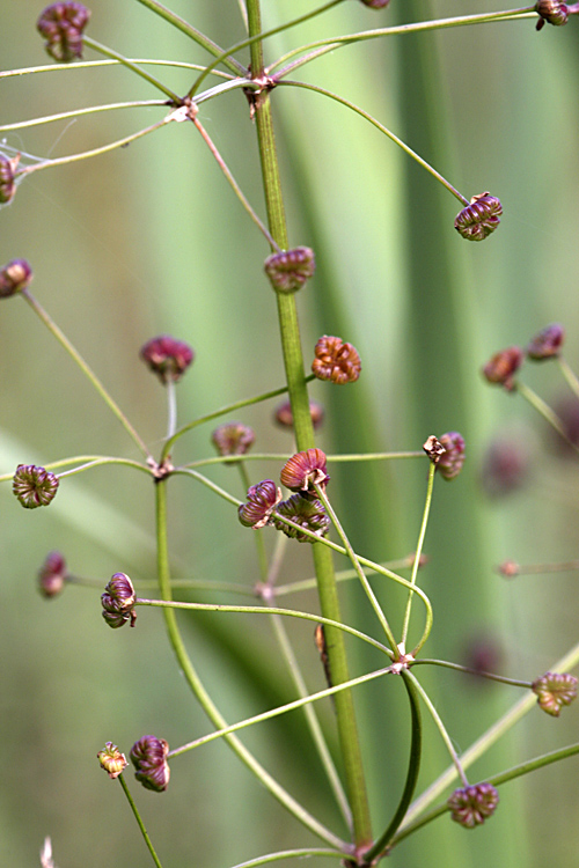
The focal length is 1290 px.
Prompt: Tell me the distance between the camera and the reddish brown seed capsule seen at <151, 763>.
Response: approx. 12.1 cm

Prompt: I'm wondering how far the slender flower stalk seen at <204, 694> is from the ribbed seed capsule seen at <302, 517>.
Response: approx. 2.8 cm

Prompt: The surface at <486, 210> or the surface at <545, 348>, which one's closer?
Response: the surface at <486, 210>

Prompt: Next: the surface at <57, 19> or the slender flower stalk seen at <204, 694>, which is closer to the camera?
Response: the surface at <57, 19>

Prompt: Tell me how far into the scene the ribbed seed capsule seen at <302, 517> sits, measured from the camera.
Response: approx. 12.4 cm

